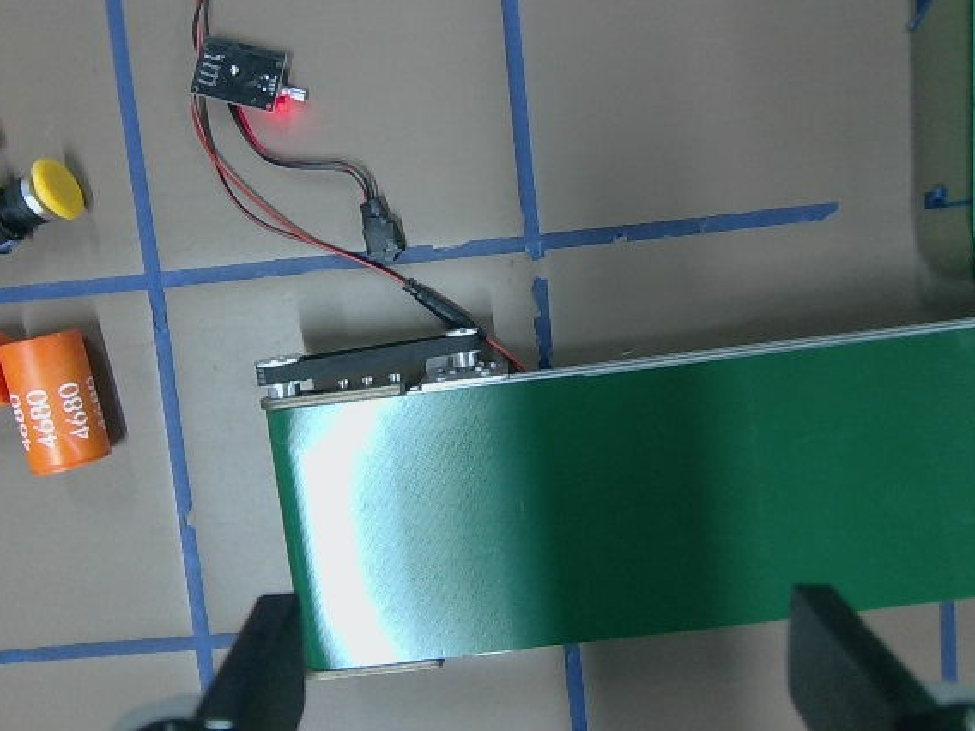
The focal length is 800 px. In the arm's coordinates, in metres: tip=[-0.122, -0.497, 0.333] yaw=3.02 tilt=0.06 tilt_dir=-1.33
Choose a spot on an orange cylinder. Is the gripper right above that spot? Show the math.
Orange cylinder: at (47, 369)
Where the gripper would land: (515, 400)
Offset right in the picture: about -0.278 m
Offset up in the picture: about 0.017 m
Picture right, in the arm's axes = (cos(yaw), sin(yaw)) = (cos(3.02), sin(3.02)) = (-0.993, 0.121)
Picture up, in the arm's axes = (-sin(yaw), cos(yaw)) = (-0.121, -0.993)
Move = offset right * picture right + offset up * picture up = -0.278 * (-0.993, 0.121) + 0.017 * (-0.121, -0.993) = (0.274, -0.051) m
Target = tip + move = (-0.122, -0.497) + (0.274, -0.051) = (0.152, -0.548) m
Length of the move = sqrt(0.274^2 + (-0.051)^2) = 0.279 m
Lined up (within 0.02 m)? 0.279 >= 0.02, so no
